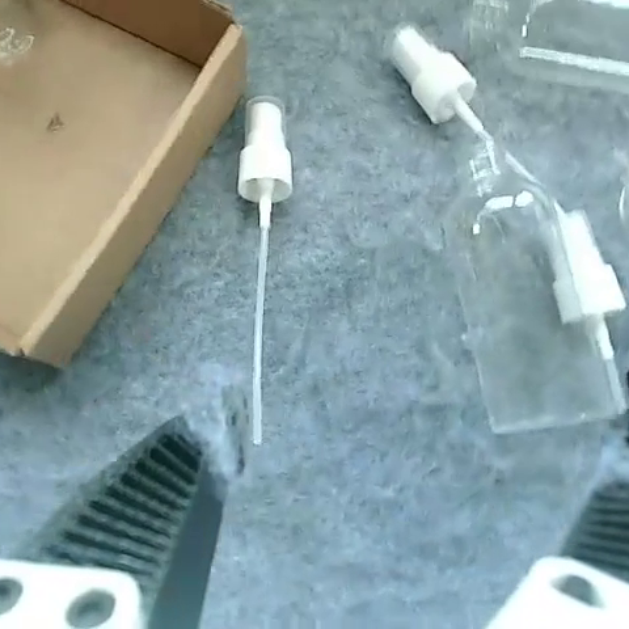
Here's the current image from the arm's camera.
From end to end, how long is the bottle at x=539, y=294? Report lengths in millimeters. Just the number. 111
